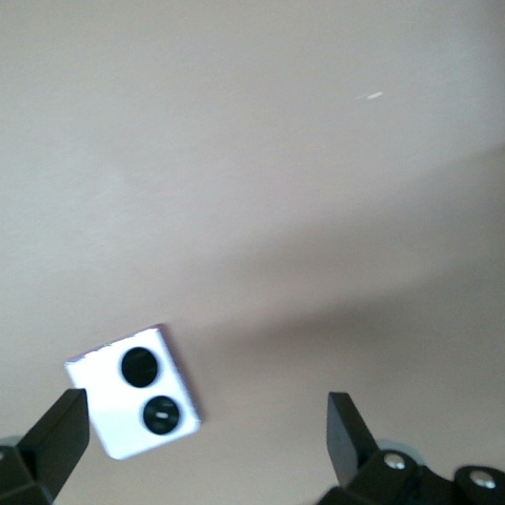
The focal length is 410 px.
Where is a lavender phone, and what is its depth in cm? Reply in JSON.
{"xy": [137, 405], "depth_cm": 30.6}
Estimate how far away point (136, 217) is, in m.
0.303
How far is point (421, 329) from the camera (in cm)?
30.9
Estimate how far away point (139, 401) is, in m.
0.305
